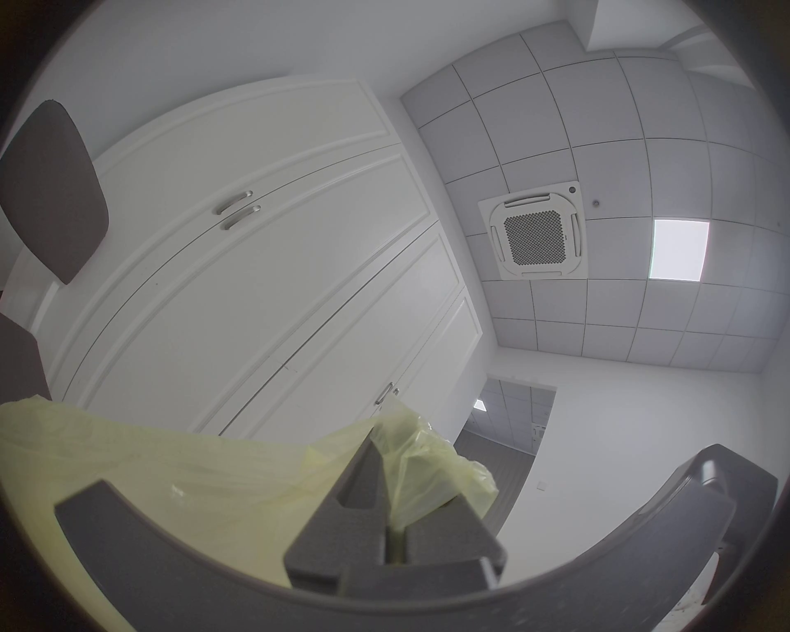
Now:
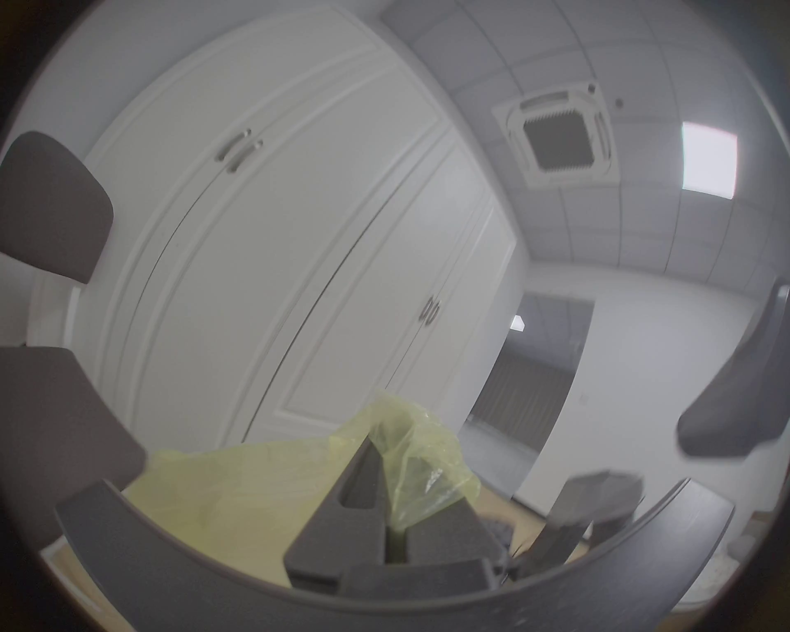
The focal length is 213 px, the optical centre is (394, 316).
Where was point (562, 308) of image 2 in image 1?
[525, 393]
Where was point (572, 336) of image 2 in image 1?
[534, 419]
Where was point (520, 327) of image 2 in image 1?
[482, 409]
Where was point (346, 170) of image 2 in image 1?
[331, 250]
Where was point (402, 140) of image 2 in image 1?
[390, 229]
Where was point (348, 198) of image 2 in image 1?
[328, 278]
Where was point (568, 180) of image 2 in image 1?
[539, 276]
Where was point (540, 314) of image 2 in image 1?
[502, 398]
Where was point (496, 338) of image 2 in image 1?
[456, 419]
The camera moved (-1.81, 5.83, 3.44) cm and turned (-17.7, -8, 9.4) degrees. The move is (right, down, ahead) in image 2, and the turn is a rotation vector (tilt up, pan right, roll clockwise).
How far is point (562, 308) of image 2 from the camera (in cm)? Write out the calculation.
In image 1: (525, 393)
Lens distortion: too large to triangulate
Depth by eye ≈ 317.1 cm
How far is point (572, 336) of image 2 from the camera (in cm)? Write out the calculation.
In image 1: (534, 419)
Lens distortion: too large to triangulate
Depth by eye ≈ 367.2 cm
